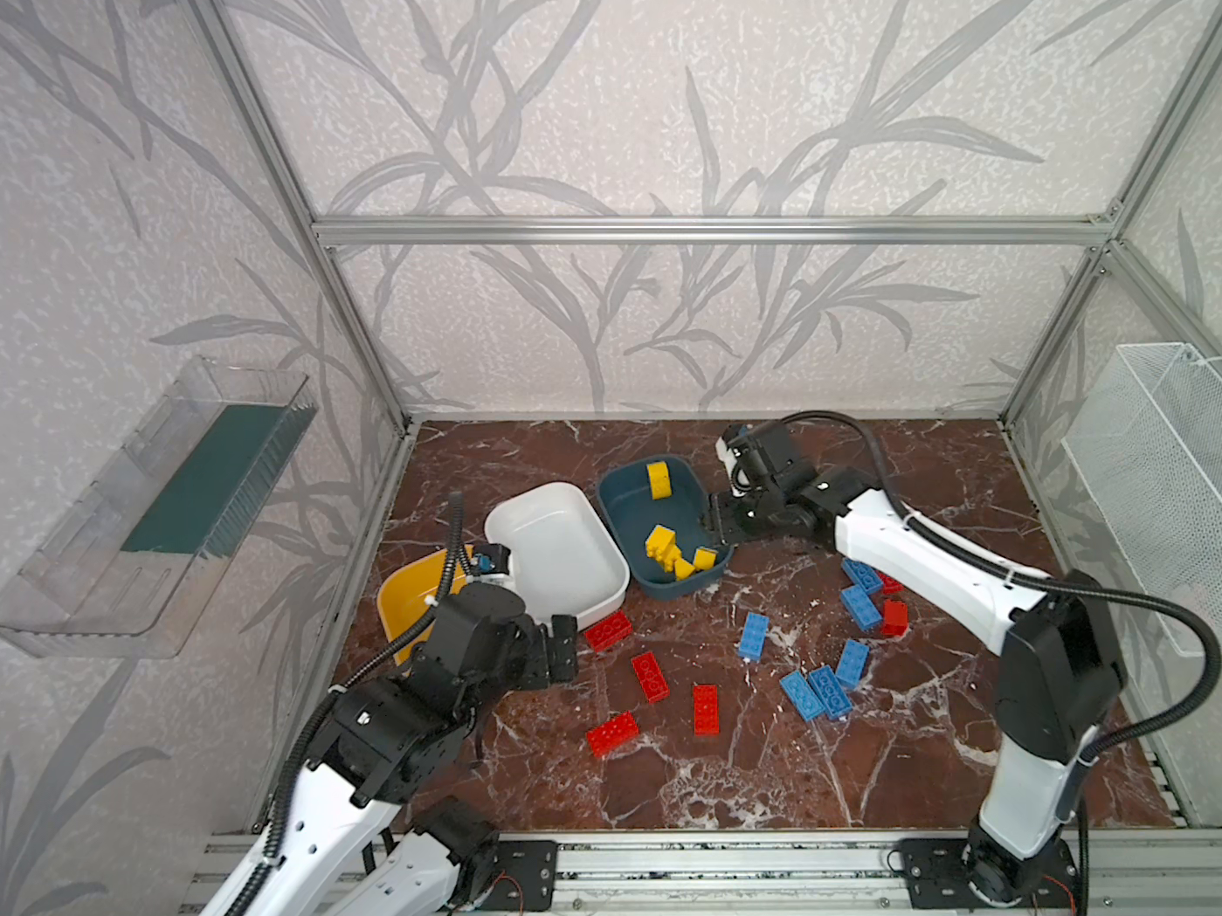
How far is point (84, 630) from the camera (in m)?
0.613
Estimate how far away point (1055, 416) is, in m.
1.162
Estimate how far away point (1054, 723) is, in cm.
47.5
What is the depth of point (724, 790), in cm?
81.2
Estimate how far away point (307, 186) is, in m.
0.914
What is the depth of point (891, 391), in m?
1.244
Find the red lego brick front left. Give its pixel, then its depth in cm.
(618, 730), 84.0 cm
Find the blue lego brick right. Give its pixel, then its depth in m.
(851, 666), 0.903 m
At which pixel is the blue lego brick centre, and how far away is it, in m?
(755, 636), 0.935 m
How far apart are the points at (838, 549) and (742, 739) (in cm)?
36.7
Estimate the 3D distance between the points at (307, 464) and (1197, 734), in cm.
131.0
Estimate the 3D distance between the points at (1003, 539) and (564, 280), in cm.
83.5
